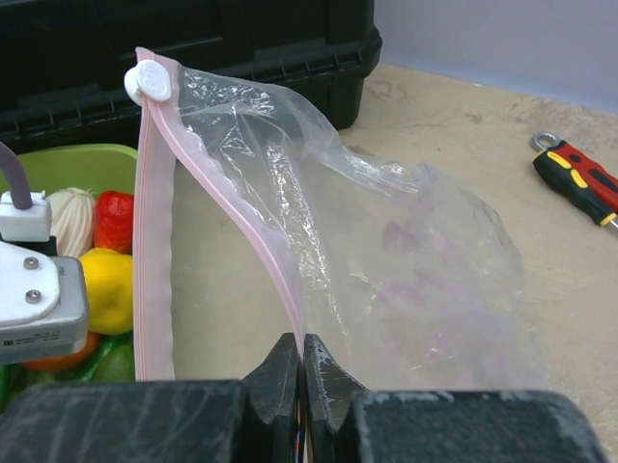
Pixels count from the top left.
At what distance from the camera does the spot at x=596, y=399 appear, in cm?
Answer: 34.9 cm
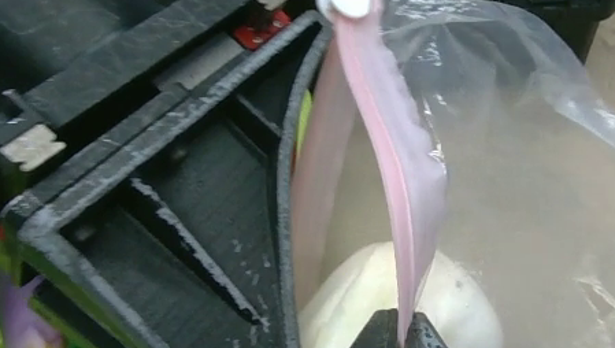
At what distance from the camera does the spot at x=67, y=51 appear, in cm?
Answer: 16.1 cm
